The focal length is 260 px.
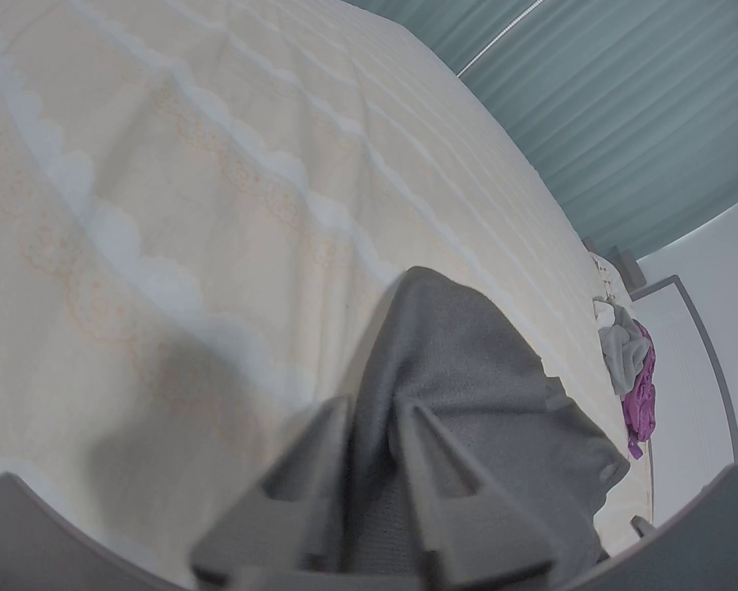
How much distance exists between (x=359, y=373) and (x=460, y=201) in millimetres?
199

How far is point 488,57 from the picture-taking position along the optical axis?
93.3 centimetres

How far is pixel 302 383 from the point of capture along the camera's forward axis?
0.09m

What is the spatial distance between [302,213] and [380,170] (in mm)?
82

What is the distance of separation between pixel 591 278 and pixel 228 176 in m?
1.10

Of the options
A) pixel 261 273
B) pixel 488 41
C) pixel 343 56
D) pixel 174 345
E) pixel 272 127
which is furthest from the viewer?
pixel 488 41

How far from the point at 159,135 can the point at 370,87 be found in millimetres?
226

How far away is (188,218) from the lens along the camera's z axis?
0.262 ft

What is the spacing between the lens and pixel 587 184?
117.9 centimetres

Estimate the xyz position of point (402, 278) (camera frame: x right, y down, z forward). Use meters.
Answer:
(0.018, -0.009, 0.136)

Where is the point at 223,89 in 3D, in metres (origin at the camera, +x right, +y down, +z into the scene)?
(-0.080, -0.110, 0.106)

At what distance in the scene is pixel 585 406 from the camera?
0.28 m

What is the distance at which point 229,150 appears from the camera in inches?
3.86

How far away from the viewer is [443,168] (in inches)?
9.58

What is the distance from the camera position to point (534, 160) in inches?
48.04

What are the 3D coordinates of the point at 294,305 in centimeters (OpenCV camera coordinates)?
(-2.8, 0.4, 9.7)

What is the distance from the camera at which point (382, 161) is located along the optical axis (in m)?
0.17

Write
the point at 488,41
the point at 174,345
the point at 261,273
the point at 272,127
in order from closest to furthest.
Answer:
1. the point at 174,345
2. the point at 261,273
3. the point at 272,127
4. the point at 488,41

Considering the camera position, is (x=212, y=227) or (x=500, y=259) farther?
(x=500, y=259)

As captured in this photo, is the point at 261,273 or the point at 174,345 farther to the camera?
the point at 261,273

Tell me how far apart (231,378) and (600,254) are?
2204 mm

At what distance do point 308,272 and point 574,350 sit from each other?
386mm

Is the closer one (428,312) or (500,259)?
(428,312)
